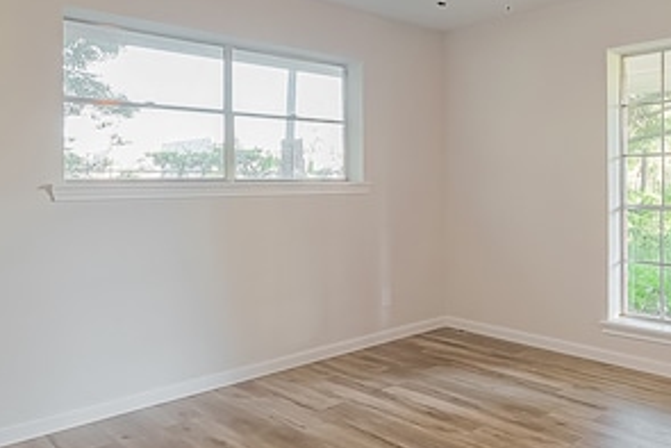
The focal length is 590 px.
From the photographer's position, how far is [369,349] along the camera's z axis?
4509 millimetres

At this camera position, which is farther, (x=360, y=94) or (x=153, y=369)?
(x=360, y=94)

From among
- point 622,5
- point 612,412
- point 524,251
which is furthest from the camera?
point 524,251

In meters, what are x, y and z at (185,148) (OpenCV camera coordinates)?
(-0.84, -0.47, 3.88)

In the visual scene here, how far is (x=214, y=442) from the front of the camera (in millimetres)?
3133

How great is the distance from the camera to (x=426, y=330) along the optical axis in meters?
4.87

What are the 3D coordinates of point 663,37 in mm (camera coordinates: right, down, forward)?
(2038, -1172, 3226)

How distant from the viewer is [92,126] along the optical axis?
361 cm

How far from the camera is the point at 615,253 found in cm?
370

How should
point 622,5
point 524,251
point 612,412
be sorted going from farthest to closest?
1. point 524,251
2. point 622,5
3. point 612,412

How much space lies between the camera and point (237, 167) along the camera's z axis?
4082 millimetres

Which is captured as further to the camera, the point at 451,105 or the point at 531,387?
the point at 451,105

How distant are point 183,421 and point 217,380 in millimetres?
523

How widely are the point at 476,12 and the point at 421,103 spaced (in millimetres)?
891

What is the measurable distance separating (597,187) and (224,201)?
2427 mm

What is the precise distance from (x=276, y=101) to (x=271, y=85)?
4.3 inches

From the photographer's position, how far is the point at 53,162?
11.2 feet

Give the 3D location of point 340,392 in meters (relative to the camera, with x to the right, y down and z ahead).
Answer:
(0.07, 0.99, 3.66)

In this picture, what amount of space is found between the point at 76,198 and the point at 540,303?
2.96 metres

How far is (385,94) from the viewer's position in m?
4.56

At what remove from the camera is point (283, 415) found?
3394 mm

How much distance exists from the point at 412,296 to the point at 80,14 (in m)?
2.91

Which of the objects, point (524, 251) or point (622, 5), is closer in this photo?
point (622, 5)
